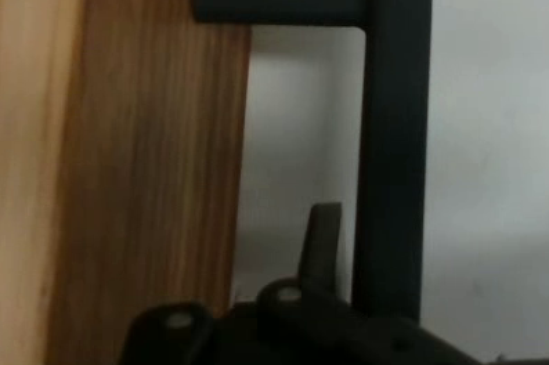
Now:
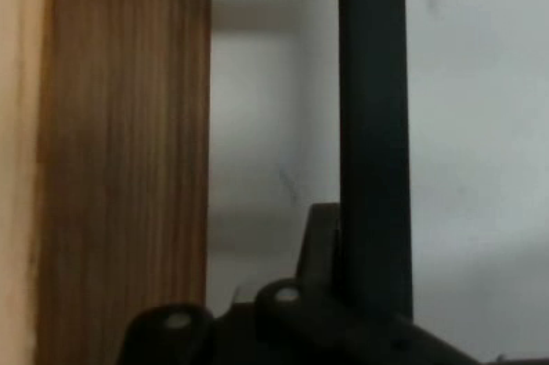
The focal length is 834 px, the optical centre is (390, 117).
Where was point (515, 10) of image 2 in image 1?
out of view
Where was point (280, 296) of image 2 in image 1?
on the gripper
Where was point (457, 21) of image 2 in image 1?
out of view
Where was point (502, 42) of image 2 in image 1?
out of view
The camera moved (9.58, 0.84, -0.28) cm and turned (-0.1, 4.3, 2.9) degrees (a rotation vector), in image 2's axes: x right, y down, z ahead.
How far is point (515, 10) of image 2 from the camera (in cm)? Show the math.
In image 1: out of view, so can't triangulate
Depth ≈ 24.2 cm
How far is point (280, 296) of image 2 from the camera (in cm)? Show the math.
In image 1: it moves with the camera, so can't triangulate
Depth ≈ 13.4 cm
